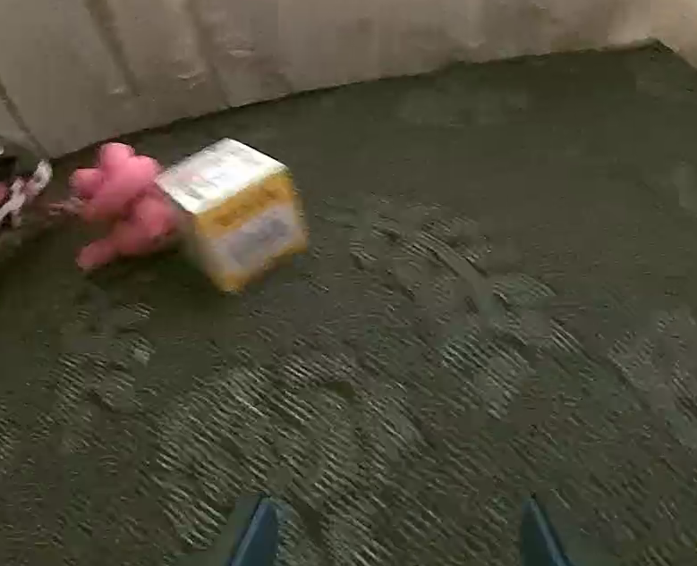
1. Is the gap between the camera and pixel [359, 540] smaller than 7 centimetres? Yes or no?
no
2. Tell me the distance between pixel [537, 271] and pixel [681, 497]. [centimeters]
10.8
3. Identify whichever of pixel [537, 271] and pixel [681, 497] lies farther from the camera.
pixel [537, 271]
